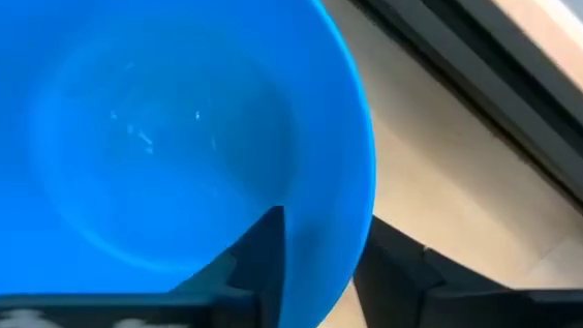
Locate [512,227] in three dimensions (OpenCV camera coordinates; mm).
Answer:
(84, 24, 127)

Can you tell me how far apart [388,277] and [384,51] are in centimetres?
7.5

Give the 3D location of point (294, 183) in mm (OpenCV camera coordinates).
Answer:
(1, 6, 111)

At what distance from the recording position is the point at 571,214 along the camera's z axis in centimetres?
12.6

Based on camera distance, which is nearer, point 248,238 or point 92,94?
point 248,238

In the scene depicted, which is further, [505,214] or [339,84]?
[505,214]

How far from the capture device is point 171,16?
99 millimetres

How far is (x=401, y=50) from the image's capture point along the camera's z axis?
0.113 metres

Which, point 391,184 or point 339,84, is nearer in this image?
point 339,84

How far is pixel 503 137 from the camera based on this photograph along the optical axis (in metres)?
0.120

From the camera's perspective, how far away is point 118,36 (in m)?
0.103

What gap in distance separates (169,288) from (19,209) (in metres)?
0.054

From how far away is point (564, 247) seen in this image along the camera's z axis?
12.9 cm

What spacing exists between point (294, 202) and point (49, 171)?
84 mm

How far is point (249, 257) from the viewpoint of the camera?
70 millimetres

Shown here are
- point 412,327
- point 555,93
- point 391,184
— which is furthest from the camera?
point 391,184

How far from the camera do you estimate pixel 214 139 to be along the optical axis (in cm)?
11.2

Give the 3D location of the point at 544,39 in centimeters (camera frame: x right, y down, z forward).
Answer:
(7.4, -3.6, 9.7)

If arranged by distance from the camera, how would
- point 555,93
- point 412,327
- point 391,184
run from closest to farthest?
point 412,327
point 555,93
point 391,184

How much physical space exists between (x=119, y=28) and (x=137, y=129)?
3.2 cm

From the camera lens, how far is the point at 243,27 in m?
0.095

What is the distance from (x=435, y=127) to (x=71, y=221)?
0.132 m

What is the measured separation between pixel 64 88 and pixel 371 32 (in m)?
0.102
